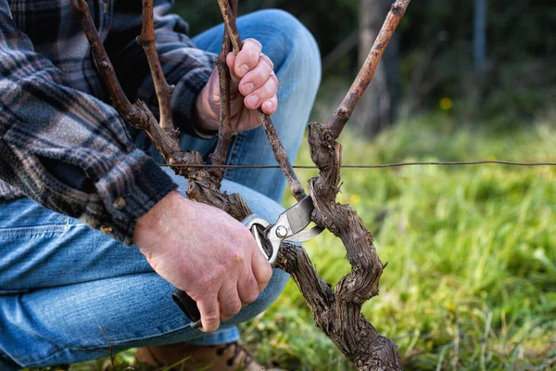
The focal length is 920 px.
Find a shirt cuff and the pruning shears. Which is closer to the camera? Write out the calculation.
Shirt cuff: pixel (131, 193), depth ≈ 93.8 cm
Pruning shears: pixel (265, 244), depth ≈ 105.8 cm
Compare the depths: 93.8 < 105.8
Closer to the camera: shirt cuff
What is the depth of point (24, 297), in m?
1.245
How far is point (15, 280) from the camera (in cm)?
121.5
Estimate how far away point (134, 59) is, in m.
1.348
